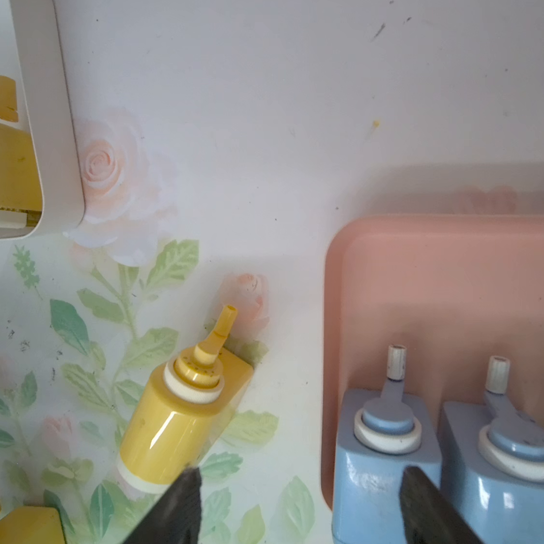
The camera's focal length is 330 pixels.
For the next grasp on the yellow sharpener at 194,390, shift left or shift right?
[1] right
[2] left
2

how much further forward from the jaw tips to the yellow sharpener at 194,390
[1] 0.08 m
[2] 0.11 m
1

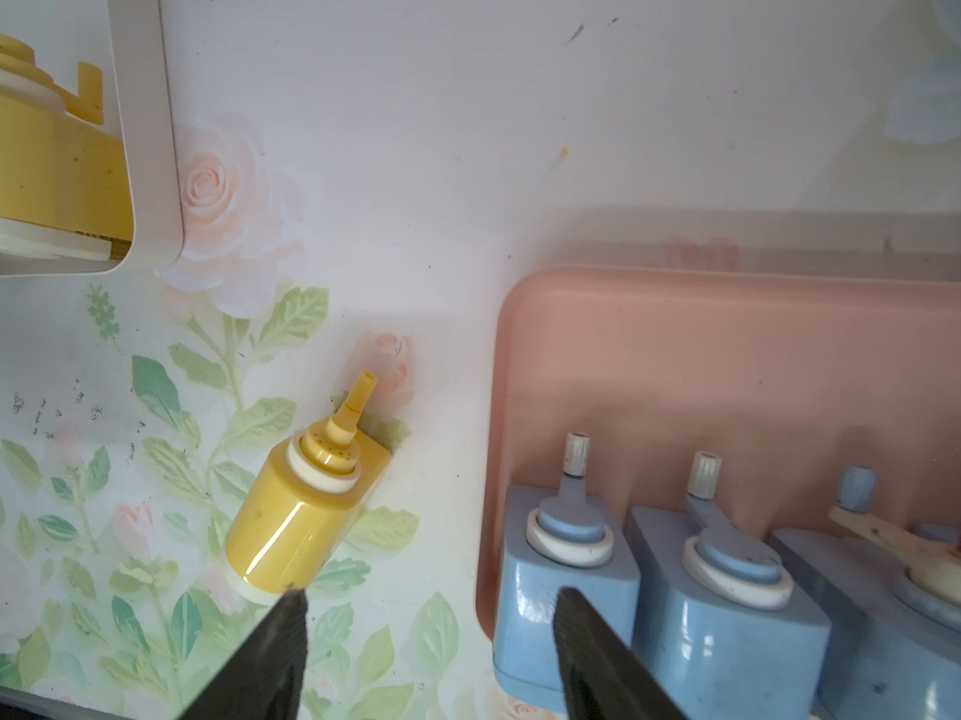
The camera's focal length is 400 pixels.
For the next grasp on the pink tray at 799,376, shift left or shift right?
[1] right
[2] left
1

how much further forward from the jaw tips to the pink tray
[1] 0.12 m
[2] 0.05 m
1

